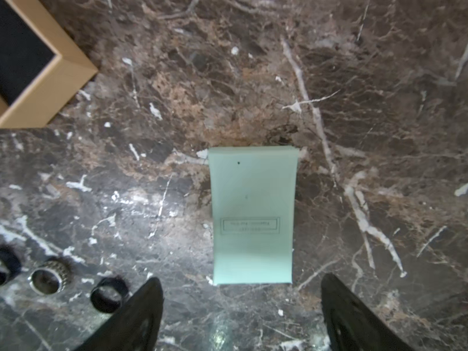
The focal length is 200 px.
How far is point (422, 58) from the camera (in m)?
0.11
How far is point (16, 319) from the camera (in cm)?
14.6
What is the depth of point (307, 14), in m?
0.11
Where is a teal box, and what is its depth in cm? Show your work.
Position in the image: (252, 173)
Endpoints: (253, 147), (256, 283)
Apparent size = √((256 - 253)² + (283 - 147)²) = 136 px
Real size ≈ 7.9 cm
Distance from the camera = focal length × real size / apparent size = 200 × 7.9 / 136 = 11.6 cm
